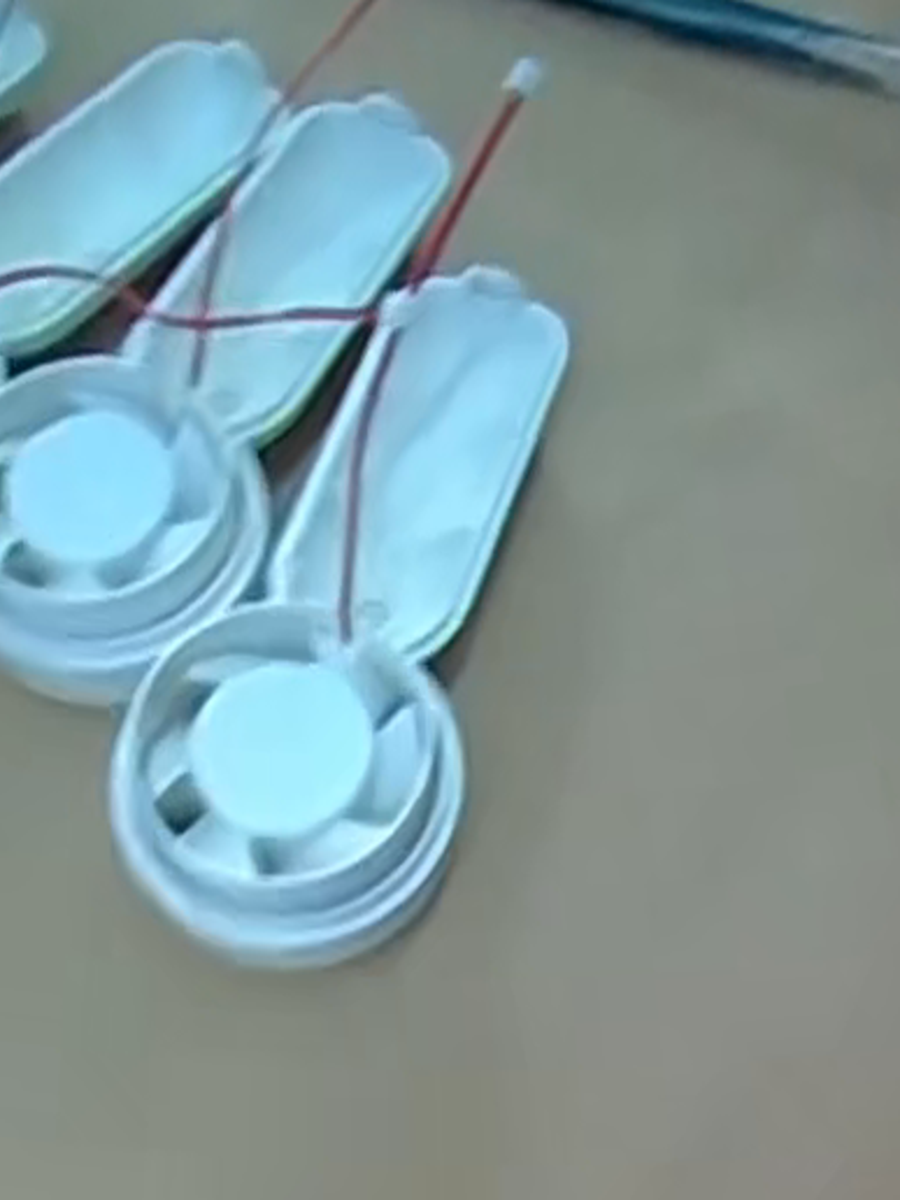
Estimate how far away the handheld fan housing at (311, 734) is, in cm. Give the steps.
Opposite edges: (439, 275), (275, 969)
Actual span ≈ 10.7 cm
Span in pixels = √((439 − 275)² + (969 − 275)²) = 713 px
Focal length ≈ 1640 px
Distance = focal length × actual span / span in pixels = 1640 × 10.7 / 713 = 24.6 cm
